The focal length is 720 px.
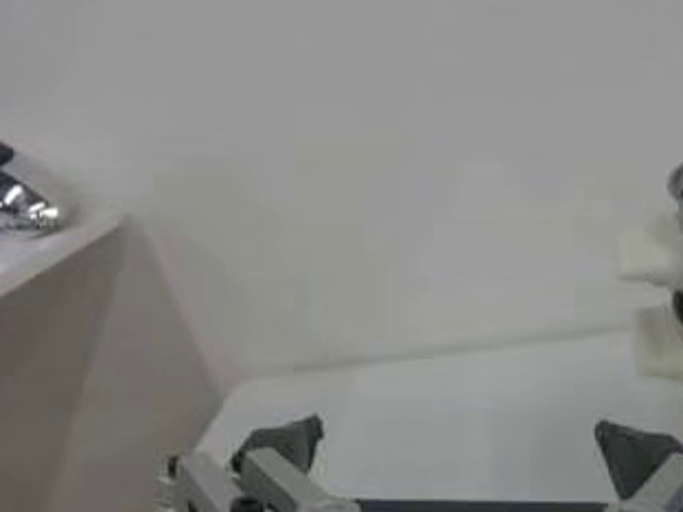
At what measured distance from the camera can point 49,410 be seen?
82.8cm

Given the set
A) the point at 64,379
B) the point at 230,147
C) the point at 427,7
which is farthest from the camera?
the point at 64,379

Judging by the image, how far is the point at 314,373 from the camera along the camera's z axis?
769 mm

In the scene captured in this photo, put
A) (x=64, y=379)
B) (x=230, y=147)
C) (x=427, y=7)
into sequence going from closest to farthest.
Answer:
(x=427, y=7) < (x=230, y=147) < (x=64, y=379)

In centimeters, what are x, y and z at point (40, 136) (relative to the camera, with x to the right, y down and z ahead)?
(-28.8, -11.5, 74.3)

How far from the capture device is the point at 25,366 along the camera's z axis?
2.679ft

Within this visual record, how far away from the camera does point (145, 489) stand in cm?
84.5

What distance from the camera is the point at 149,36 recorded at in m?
0.699

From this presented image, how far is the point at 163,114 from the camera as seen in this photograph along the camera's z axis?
0.718m

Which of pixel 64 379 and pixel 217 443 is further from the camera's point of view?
pixel 64 379

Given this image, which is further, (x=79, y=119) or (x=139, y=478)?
(x=139, y=478)

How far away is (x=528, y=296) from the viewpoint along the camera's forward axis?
715mm

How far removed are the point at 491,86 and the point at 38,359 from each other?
1.813 ft

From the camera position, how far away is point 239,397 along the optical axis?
75.6 cm

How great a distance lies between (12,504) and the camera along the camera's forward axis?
871 mm

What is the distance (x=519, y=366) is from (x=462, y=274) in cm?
10.7

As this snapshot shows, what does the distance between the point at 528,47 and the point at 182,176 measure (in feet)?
1.161

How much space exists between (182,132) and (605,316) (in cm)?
45.5

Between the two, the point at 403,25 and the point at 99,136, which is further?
the point at 99,136

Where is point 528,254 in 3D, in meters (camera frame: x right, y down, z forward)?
(0.187, -0.001, 0.702)

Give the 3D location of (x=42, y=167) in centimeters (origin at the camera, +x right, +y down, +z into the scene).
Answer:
(-28.5, -8.5, 74.1)

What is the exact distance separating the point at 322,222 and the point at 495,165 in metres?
0.179

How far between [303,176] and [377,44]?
0.143m
